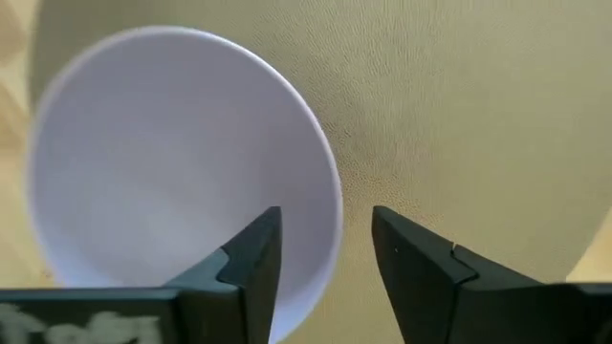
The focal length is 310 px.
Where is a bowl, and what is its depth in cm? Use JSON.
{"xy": [179, 143], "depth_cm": 16.6}
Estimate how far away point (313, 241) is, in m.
0.160
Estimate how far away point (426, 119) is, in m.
0.183
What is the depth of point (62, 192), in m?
0.157
